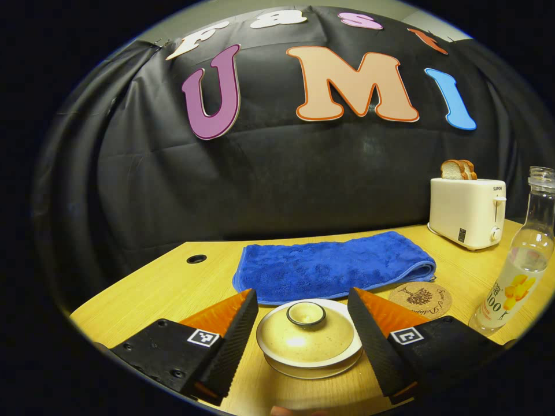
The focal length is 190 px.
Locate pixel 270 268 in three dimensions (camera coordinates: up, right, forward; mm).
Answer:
(-103, -13, 266)

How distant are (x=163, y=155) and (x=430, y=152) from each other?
31.01 inches

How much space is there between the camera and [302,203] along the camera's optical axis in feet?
1.504

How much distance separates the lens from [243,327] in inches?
3.73

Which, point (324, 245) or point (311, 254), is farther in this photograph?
point (324, 245)

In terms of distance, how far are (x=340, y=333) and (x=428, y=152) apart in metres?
0.530

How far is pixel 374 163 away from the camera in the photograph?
39.9 centimetres

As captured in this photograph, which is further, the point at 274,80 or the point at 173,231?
the point at 173,231

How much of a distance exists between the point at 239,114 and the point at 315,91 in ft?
0.671

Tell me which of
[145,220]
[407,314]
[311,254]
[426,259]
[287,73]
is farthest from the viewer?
[145,220]

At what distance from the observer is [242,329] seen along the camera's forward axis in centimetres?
9.3

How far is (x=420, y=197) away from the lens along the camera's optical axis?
1.297 feet

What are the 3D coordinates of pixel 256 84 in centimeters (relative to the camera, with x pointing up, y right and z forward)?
(37.4, -7.0, 39.0)

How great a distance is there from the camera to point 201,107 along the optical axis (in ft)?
1.379

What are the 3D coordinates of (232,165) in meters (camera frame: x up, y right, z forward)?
(0.124, -0.119, 0.458)

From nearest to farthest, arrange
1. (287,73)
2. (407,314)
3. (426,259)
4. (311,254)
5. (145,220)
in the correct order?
(407,314) → (426,259) → (311,254) → (287,73) → (145,220)

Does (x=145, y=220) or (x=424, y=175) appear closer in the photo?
(x=424, y=175)

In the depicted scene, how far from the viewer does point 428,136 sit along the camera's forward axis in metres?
0.348

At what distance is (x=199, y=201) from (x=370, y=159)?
0.475 m

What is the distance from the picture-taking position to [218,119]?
1.344ft

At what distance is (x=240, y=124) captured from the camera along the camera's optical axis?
424mm

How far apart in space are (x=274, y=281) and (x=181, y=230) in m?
0.419

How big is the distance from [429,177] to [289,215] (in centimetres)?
41.3
